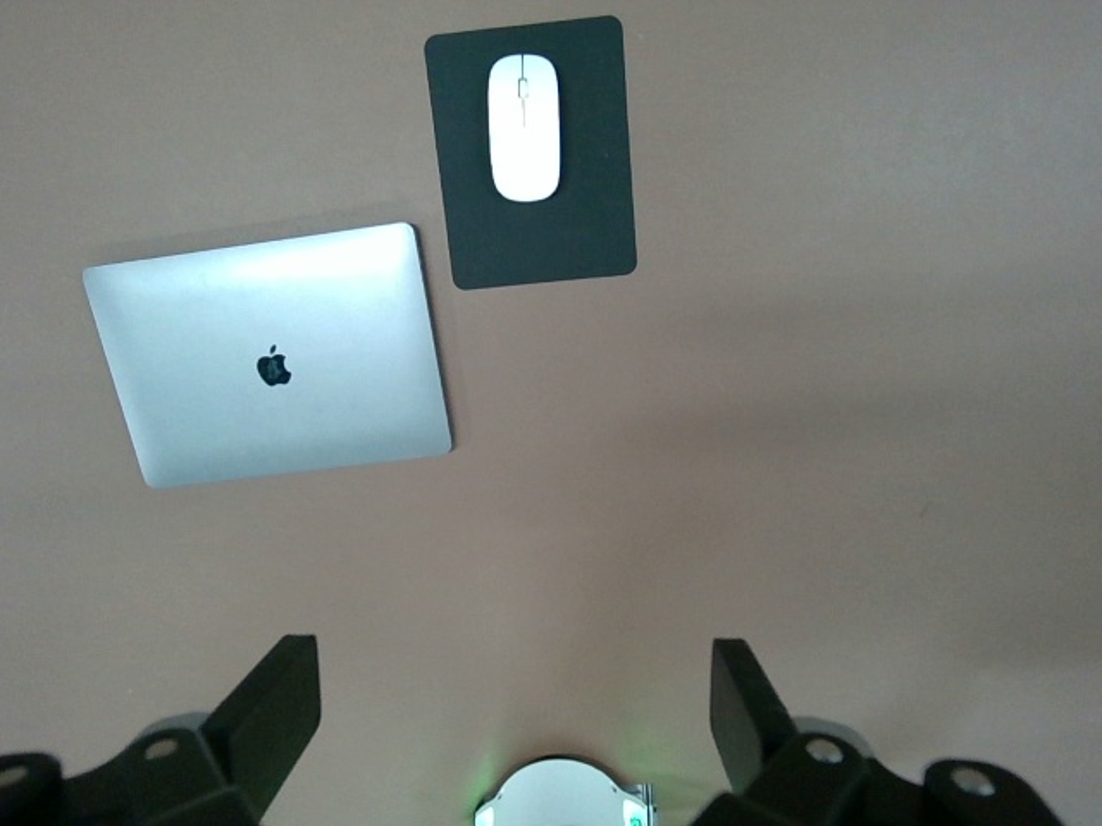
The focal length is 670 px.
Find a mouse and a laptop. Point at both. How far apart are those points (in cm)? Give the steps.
Mouse: at (522, 128), depth: about 54.8 cm
Laptop: at (271, 353), depth: about 60.8 cm
Gap in the image plane: about 29.4 cm
Depth gap = 60.8 - 54.8 = 6.0 cm
Total distance = sqrt(gap in the image plane^2 + depth gap^2) = sqrt(29.4^2 + 6.0^2) = 30.0 cm
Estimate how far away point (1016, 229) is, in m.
0.581
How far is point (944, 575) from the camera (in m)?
0.667
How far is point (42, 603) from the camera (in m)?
0.684
